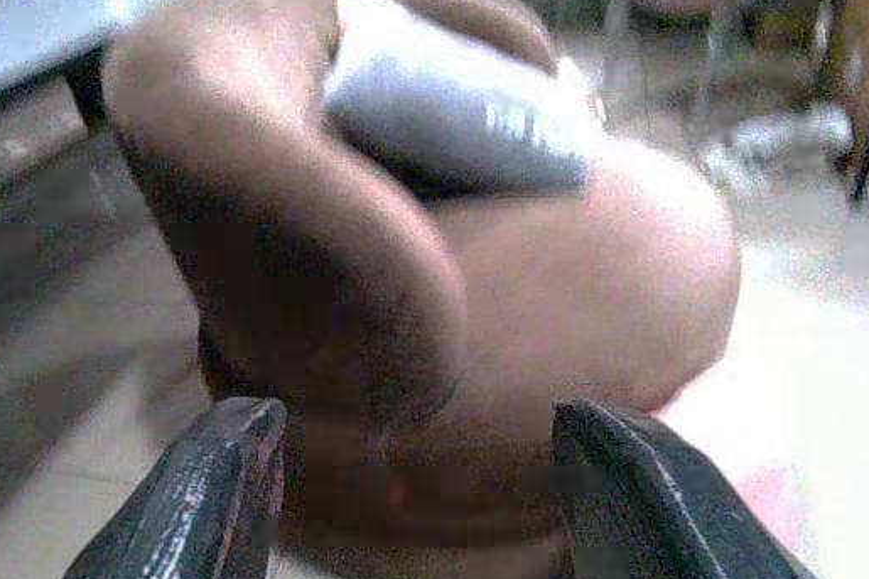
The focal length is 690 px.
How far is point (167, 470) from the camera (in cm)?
7.5
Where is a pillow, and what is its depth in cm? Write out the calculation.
Location: (444, 108)
Edge pixels: (336, 57), (586, 175)
Size in the image = √((586 - 336)² + (175 - 57)²) = 276 px
Real size ≈ 36.7 cm
Distance from the camera = focal length × real size / size in the image = 690 × 36.7 / 276 = 91.8 cm
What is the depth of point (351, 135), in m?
0.879
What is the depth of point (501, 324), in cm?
75.5
